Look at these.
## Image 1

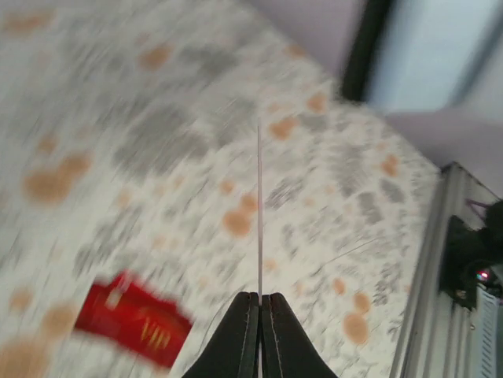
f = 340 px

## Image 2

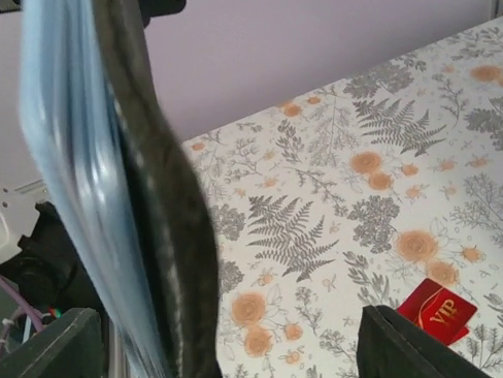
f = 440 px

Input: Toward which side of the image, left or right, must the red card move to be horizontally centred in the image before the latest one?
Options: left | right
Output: right
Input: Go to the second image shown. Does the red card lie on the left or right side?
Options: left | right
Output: right
